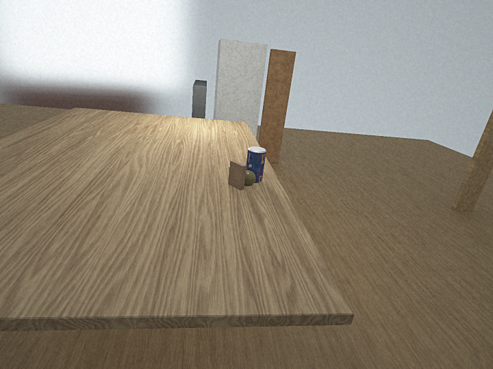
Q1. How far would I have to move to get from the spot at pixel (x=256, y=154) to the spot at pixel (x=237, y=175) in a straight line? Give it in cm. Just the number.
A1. 10

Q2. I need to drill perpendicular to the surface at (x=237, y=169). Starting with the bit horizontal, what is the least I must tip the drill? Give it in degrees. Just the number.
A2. 1

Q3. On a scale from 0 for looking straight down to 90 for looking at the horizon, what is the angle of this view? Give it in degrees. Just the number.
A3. 67

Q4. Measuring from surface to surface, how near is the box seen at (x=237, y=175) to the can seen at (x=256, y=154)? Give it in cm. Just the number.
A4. 6

